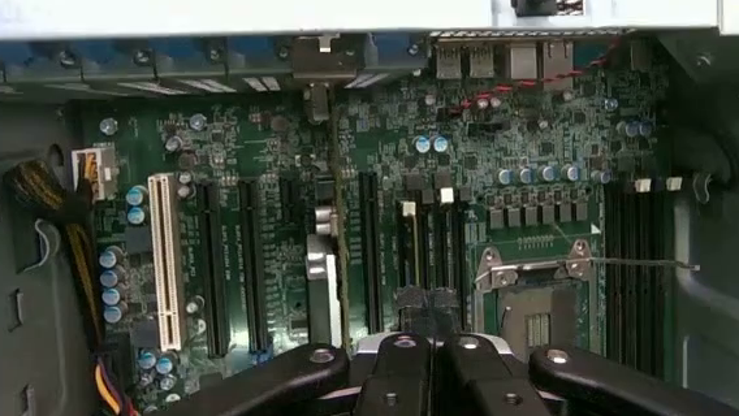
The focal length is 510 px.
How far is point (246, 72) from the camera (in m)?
0.16
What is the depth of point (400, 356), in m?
0.10
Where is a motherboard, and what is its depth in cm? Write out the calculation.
Location: (263, 230)
Endpoints: (101, 257), (670, 182)
Span in pixels = sqrt((670 - 101)^2 + (257 - 182)^2) = 574 px
Physical span ≈ 30.4 cm
Distance from the camera = focal length * physical span / span in pixels = 510 * 30.4 / 574 = 27.0 cm
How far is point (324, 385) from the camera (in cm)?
9.4
